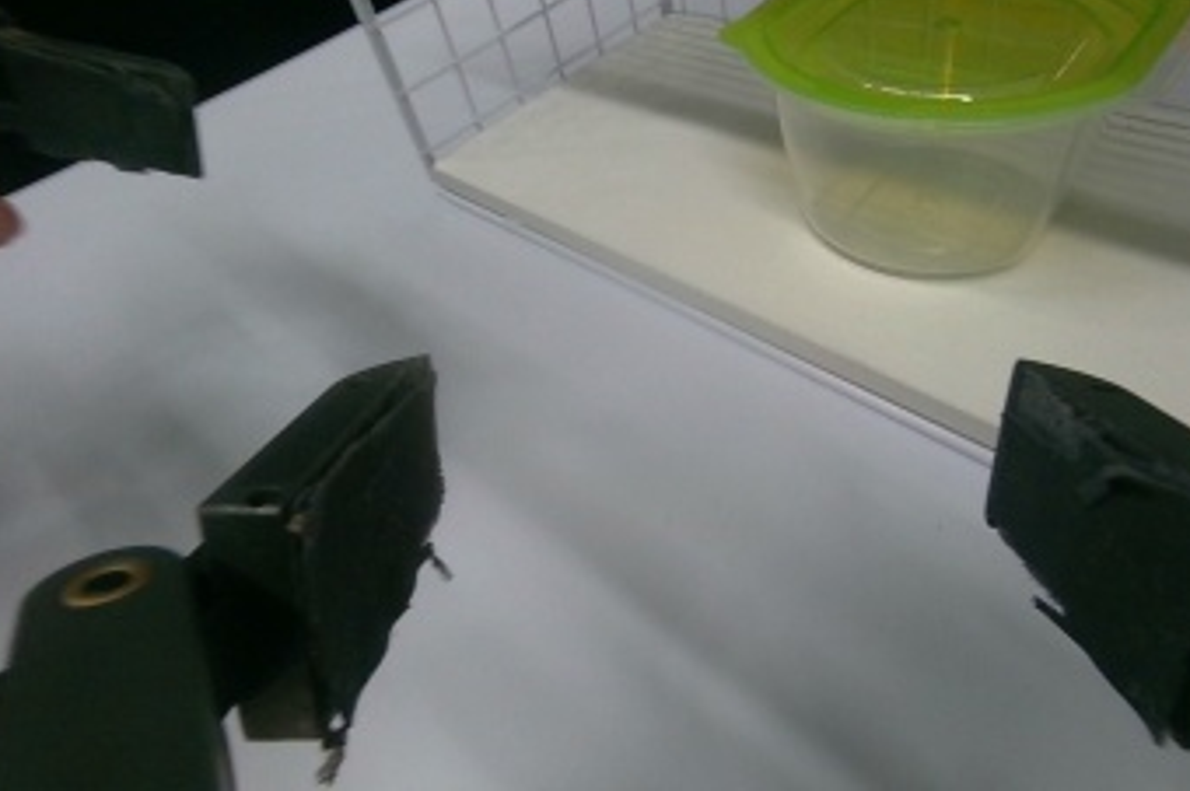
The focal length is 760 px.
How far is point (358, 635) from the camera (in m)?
0.07
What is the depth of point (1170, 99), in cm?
28.5
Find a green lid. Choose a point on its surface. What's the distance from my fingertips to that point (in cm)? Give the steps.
Where the fingertips would meet: at (698, 429), depth ~ 11.2 cm
Green lid: at (964, 36), depth ~ 20.9 cm
Forward = object depth - fingertip depth = 20.9 - 11.2 = 9.7 cm
Right of the fingertips ~ 8.1 cm
Down from the fingertips ~ -10.1 cm
Distance = sqrt(forward**2 + right**2 + down**2) = sqrt(9.7**2 + 8.1**2 + (-10.1)**2) = 16.2 cm
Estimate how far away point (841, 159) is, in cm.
20.0
